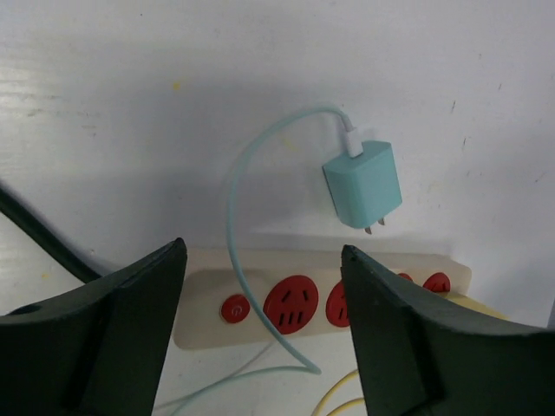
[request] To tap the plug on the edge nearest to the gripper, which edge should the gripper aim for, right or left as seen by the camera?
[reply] left
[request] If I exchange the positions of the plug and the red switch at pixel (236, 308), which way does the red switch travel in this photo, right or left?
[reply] right
